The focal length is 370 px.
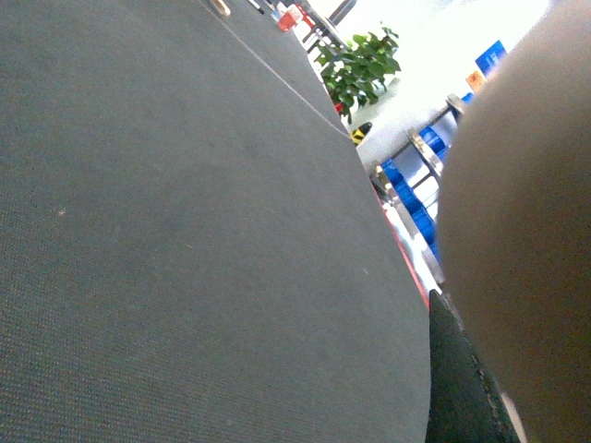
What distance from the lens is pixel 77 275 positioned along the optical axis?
0.245 m

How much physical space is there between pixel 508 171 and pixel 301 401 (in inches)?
11.96

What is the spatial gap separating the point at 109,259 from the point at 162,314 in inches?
2.15

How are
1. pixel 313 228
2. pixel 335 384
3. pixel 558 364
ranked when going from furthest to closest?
pixel 313 228
pixel 335 384
pixel 558 364

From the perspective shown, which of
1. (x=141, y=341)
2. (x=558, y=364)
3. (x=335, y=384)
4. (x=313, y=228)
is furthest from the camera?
(x=313, y=228)

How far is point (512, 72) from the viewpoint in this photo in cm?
6.9

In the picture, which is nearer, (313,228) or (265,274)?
(265,274)

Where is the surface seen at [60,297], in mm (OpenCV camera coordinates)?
(-151, 40, 230)

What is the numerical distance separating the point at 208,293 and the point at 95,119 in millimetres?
200

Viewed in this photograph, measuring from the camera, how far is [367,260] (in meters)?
0.671

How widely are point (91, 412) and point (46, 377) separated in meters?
0.031

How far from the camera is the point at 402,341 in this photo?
0.560m

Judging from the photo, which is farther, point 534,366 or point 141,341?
point 141,341

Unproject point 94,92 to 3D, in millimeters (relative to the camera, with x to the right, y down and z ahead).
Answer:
(-211, -142, 373)

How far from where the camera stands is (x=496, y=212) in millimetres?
66

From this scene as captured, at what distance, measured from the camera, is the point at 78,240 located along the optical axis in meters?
0.260

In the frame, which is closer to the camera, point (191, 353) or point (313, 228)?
point (191, 353)

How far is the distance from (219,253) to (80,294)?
13.4cm

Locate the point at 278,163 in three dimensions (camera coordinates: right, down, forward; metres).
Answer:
(-0.044, -0.117, 0.629)

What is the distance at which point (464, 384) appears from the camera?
7.8 cm

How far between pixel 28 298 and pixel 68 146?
0.145 m

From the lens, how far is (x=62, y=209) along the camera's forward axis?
0.870ft

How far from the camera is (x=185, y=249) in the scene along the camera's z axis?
326mm
